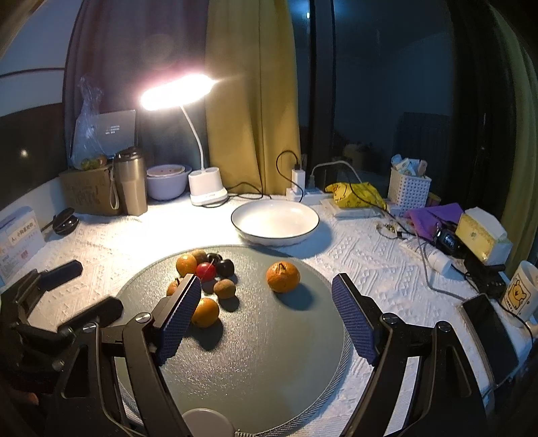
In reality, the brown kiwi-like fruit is 31 millimetres wide.
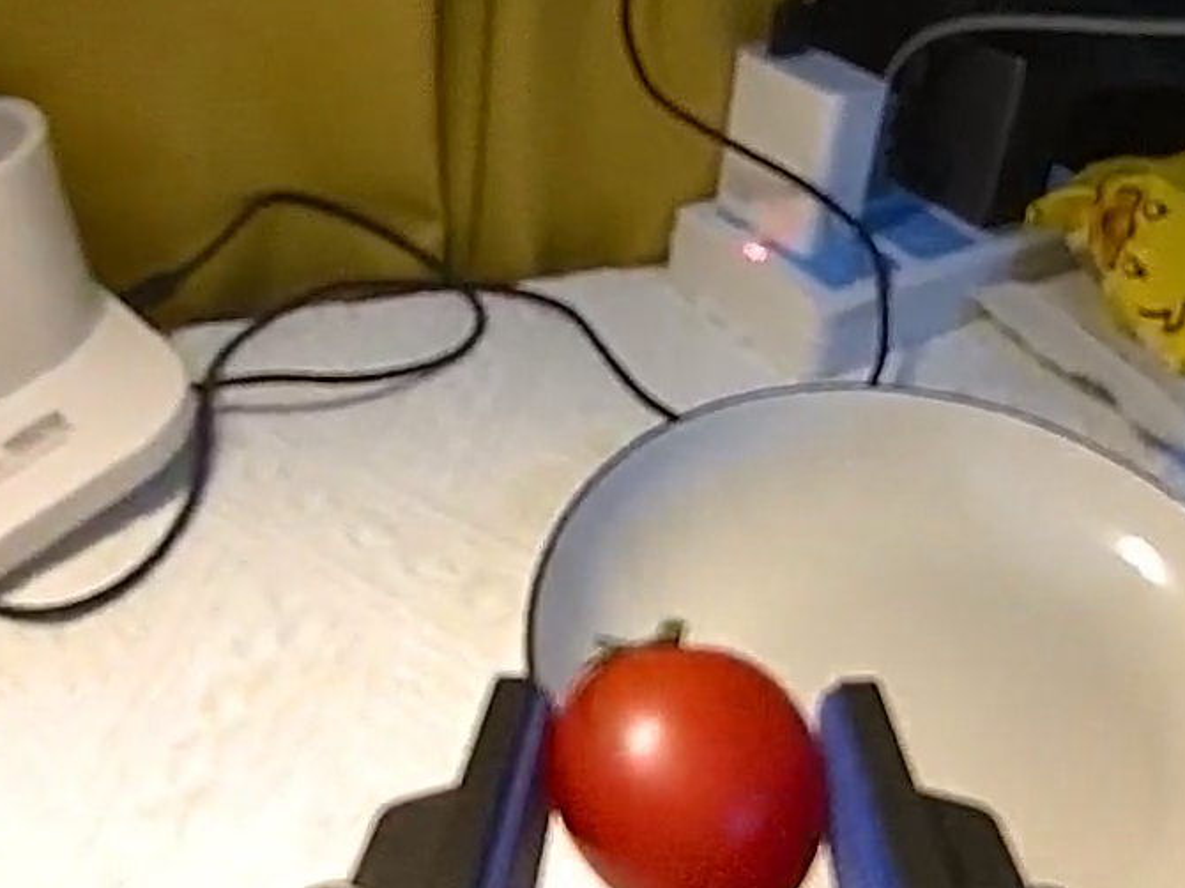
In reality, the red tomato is 32 millimetres wide.
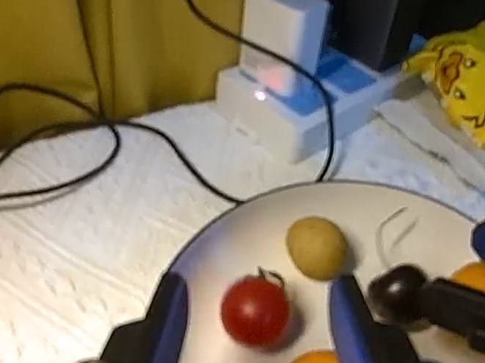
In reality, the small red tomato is 26 millimetres wide.
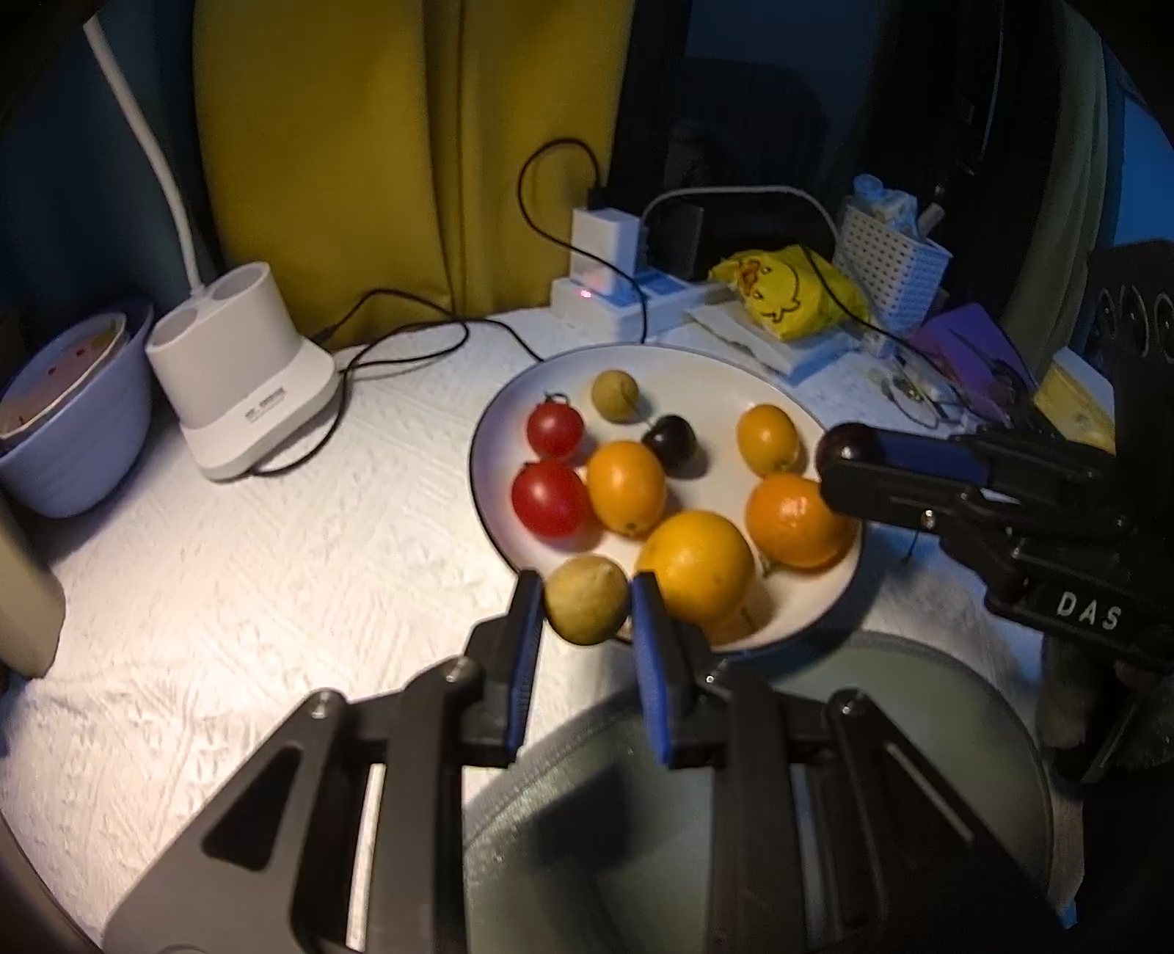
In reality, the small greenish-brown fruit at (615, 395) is 26 millimetres wide.
